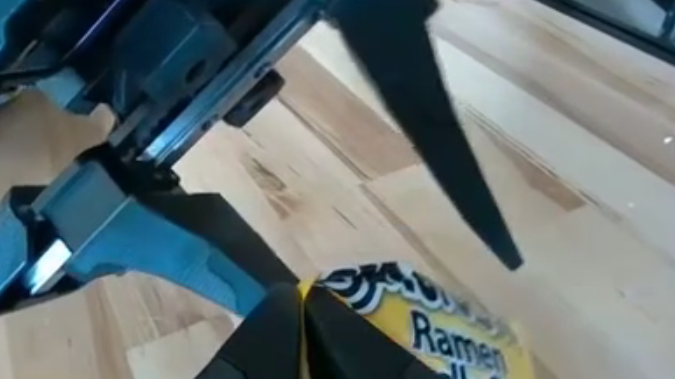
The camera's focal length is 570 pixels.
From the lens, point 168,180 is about 15.2 centimetres away.
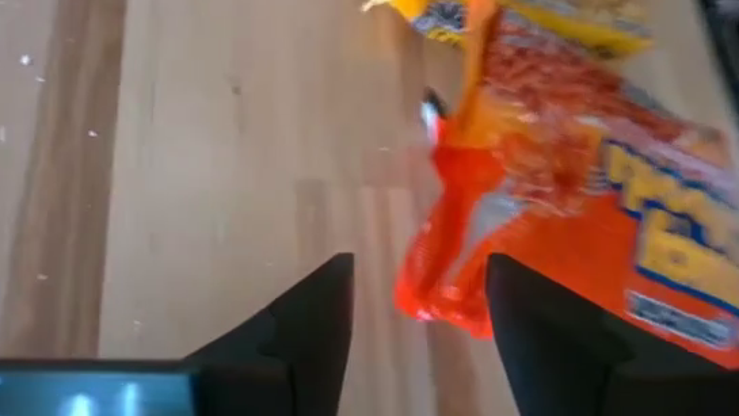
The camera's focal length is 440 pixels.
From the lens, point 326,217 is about 13.3 centimetres away.
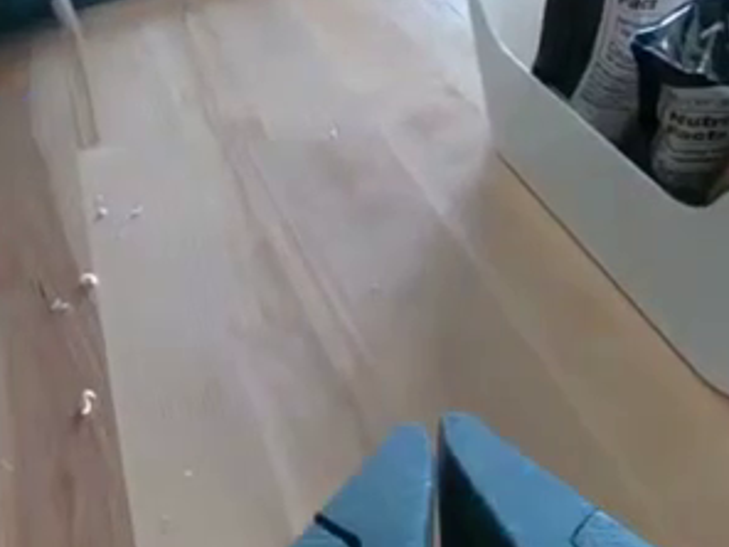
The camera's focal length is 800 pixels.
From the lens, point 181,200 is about 34.8 centimetres away.
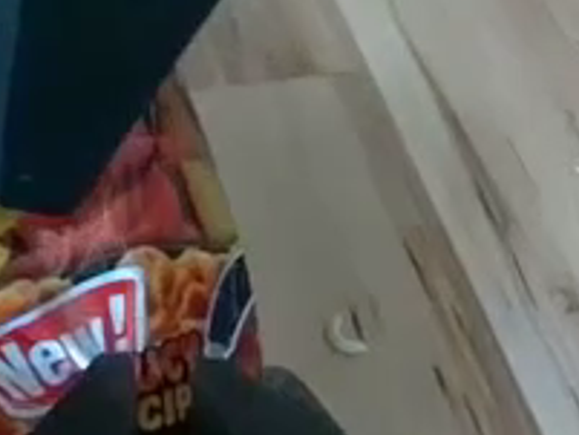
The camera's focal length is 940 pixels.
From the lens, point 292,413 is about 9.1 centimetres away.
